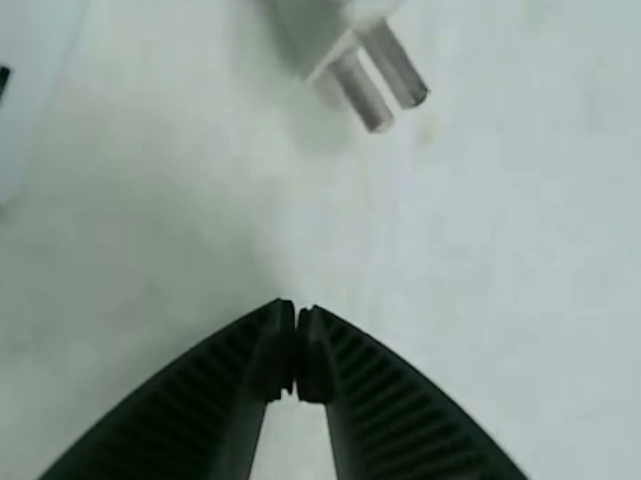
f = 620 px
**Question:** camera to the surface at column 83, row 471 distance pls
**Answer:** 8.5 centimeters

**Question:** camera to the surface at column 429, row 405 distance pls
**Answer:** 9.9 centimeters

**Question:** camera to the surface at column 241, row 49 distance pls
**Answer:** 12.5 centimeters

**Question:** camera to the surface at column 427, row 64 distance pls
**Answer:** 13.2 centimeters

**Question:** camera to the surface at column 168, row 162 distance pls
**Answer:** 12.7 centimeters

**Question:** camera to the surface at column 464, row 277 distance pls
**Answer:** 14.1 centimeters

